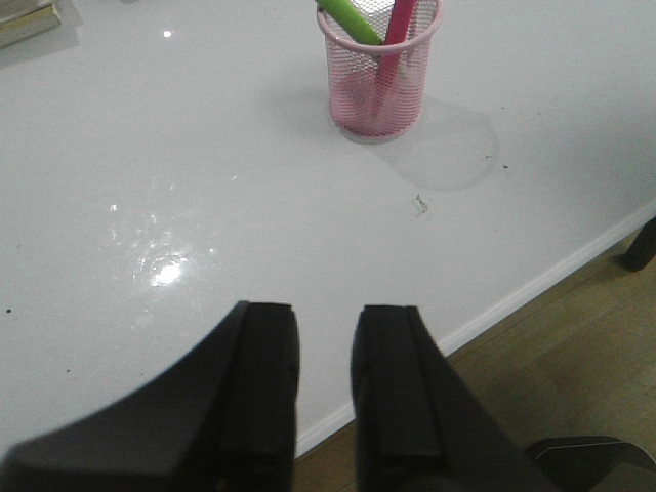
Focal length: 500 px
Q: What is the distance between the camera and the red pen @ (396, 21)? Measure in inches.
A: About 14.6 in.
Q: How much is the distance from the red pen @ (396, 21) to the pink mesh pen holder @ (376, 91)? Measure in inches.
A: About 2.1 in.
